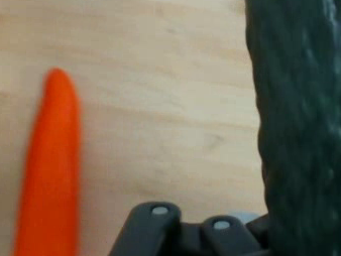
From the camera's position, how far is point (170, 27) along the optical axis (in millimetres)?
370

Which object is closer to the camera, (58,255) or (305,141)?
(305,141)

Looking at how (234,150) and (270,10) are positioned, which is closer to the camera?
(270,10)

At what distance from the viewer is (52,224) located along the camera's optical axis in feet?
1.050

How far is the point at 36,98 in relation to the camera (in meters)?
0.354

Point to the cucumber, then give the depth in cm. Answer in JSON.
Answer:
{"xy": [328, 81], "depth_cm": 11.7}

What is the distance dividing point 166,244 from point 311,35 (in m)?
0.060

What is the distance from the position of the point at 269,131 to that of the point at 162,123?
0.744 ft

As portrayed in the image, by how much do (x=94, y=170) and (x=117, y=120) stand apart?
0.103 feet

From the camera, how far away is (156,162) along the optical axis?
1.131 ft

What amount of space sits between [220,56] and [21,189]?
13.6 cm

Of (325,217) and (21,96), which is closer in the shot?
(325,217)

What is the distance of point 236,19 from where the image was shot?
1.224ft

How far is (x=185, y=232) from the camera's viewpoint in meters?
0.156

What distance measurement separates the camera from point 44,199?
324 millimetres

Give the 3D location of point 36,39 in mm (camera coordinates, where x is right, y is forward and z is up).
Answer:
(-78, 366, 52)

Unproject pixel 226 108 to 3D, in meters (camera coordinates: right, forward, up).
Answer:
(0.033, 0.355, 0.012)

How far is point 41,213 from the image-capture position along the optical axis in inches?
12.67
